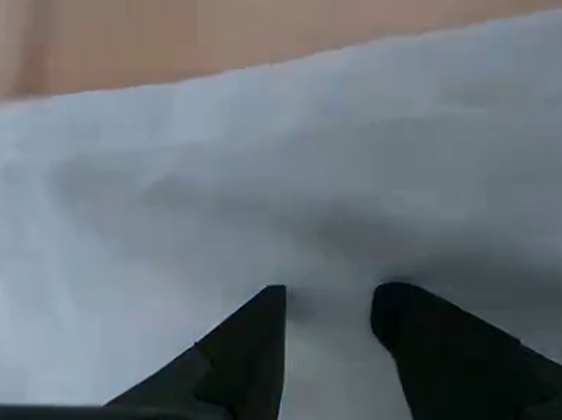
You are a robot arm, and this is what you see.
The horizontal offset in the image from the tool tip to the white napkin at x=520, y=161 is 1.2 in right.
